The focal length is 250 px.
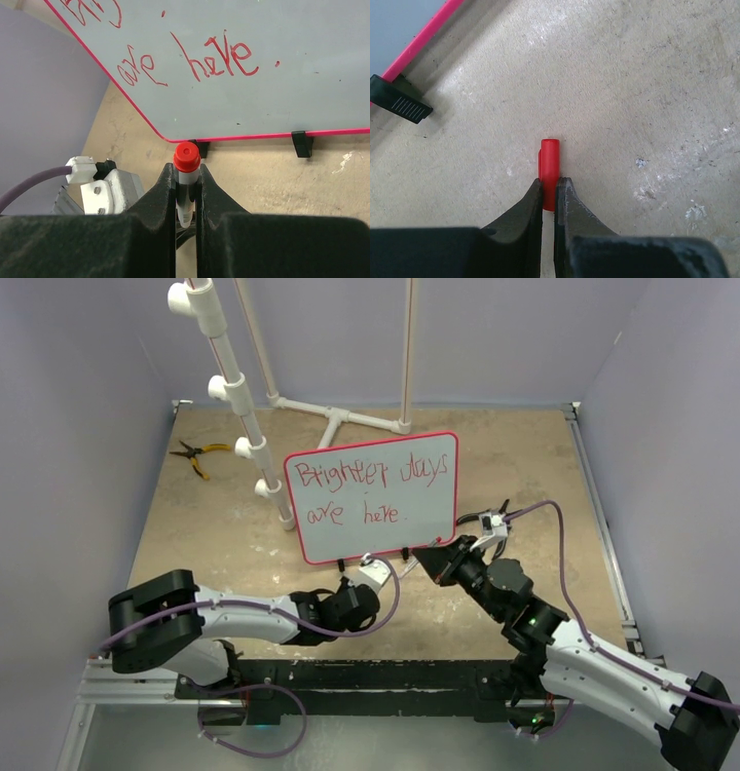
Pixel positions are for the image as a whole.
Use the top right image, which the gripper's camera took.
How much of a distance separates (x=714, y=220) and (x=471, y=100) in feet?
0.552

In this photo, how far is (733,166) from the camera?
14.2 cm

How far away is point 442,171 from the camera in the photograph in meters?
0.164

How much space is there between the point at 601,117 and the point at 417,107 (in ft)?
0.348

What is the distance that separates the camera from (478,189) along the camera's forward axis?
161 mm

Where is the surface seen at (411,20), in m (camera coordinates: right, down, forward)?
(-0.073, -0.060, 0.130)

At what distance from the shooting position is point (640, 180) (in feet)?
0.489

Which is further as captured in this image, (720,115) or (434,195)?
(434,195)

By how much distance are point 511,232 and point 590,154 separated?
0.090 metres

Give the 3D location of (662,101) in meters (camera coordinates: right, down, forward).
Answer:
(0.065, -0.023, 0.146)

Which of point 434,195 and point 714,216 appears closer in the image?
point 714,216

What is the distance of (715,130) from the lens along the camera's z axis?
14.3 centimetres

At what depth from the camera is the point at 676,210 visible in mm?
147

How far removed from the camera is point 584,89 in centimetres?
15.2

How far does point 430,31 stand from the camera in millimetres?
138
